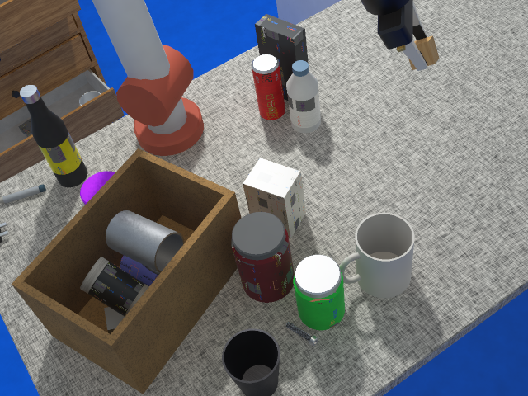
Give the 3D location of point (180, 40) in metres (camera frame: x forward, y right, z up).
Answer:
(3.007, -0.361, 0.678)

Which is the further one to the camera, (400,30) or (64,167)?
(64,167)

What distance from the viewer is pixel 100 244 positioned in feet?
3.806

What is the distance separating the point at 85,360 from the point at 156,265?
228mm

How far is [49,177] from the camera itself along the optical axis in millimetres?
1385

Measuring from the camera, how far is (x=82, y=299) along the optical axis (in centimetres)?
117.6

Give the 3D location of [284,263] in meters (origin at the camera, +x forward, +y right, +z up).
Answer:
(1.084, 0.031, -0.102)

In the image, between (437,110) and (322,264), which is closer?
(322,264)

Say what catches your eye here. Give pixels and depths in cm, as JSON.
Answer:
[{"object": "cup", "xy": [252, 361], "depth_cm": 107.6}, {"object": "bottle", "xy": [113, 286], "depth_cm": 106.2}]

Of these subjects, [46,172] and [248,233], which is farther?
[46,172]

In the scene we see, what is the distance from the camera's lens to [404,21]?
35.42 inches

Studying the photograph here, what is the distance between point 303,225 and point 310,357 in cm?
25.3

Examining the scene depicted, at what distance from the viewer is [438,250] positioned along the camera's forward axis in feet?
3.860

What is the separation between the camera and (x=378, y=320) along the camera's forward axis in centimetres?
111.1

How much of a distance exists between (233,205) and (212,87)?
18.36 inches

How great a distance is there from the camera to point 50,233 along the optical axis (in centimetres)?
129.9

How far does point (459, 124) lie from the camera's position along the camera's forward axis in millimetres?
1342

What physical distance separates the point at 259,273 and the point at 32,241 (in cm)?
47.6
